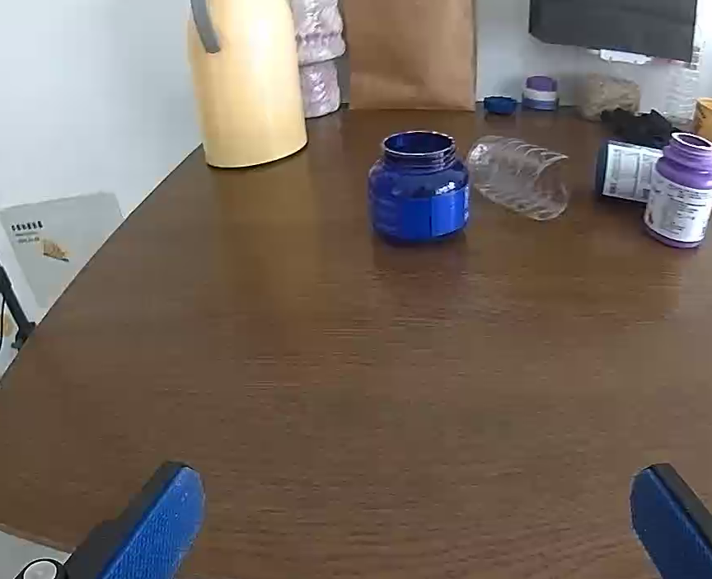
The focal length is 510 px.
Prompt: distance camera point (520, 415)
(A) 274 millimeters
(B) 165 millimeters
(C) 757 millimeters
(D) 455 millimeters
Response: (A) 274 millimeters

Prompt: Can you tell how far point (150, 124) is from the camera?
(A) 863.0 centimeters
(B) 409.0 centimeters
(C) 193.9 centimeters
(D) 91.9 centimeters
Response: (D) 91.9 centimeters

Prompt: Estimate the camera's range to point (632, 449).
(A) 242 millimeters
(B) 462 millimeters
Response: (A) 242 millimeters

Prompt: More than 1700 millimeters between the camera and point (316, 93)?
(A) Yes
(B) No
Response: (B) No

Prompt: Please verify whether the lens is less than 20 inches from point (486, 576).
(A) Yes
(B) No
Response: (A) Yes

